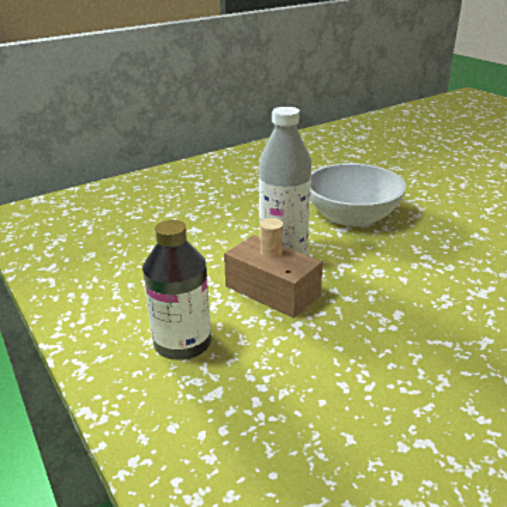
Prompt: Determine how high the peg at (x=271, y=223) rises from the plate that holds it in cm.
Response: 4 centimeters

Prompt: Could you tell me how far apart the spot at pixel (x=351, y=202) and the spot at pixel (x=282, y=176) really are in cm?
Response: 26 centimeters

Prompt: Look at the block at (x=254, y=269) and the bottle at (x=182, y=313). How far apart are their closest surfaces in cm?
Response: 7 centimeters

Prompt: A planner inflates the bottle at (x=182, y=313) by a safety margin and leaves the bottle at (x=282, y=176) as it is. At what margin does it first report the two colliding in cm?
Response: 14 centimeters

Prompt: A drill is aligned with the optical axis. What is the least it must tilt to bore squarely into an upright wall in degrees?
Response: 32 deg

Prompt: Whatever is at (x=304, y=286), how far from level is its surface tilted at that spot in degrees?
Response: 89 deg

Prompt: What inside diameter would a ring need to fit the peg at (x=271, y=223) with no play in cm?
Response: 3 centimeters

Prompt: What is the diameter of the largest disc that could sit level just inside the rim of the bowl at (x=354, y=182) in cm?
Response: 14 centimeters

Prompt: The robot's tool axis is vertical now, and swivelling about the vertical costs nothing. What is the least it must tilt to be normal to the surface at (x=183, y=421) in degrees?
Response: 0 deg

